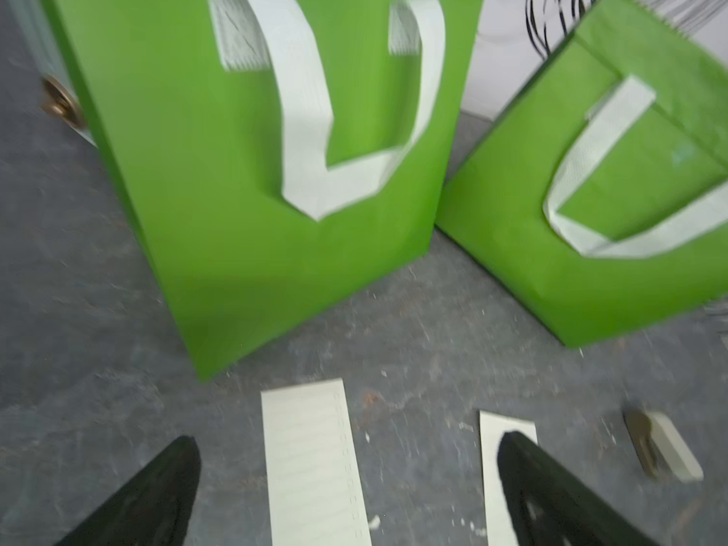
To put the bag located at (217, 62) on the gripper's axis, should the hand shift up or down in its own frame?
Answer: Up.
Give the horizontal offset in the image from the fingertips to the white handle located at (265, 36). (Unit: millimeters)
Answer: Left 29 mm.
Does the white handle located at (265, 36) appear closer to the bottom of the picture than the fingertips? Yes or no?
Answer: No.
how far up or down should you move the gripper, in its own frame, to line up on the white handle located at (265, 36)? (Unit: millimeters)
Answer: Up 102 mm.
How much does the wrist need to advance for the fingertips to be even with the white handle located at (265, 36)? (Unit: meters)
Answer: Approx. 0.078 m.
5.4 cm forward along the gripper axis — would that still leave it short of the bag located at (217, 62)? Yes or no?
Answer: Yes.
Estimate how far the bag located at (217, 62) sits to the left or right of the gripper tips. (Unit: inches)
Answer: Left 2.1 in.
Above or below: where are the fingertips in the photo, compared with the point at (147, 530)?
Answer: Above.
